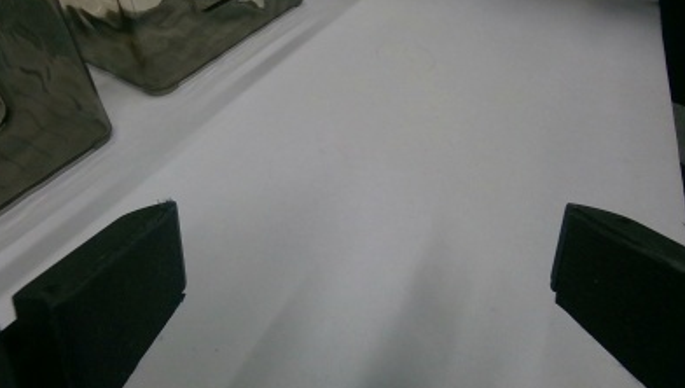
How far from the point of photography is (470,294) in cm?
15.1

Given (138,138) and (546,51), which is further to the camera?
(546,51)

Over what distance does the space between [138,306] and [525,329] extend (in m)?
0.136

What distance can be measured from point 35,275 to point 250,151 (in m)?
0.098

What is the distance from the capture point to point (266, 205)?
0.546 ft

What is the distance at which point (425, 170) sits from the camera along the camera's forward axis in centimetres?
19.1

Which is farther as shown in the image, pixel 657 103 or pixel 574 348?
pixel 657 103

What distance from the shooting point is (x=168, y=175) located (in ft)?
0.557

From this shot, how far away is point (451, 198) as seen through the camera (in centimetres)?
18.2

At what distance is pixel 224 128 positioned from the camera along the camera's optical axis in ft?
0.632

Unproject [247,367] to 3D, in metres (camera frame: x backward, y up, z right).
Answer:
(-0.125, -0.057, -0.032)

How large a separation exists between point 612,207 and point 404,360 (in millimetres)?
137

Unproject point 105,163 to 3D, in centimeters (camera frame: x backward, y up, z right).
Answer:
(-17.0, 1.4, -10.8)

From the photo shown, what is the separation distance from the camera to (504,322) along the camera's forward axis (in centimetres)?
14.6

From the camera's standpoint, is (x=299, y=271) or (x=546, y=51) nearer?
(x=299, y=271)

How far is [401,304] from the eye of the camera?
5.72 inches

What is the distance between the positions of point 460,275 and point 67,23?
180mm

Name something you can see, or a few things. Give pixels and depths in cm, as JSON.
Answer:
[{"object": "white mat", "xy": [401, 156], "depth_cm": 19.5}, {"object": "bins", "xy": [16, 112], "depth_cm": 13.5}]
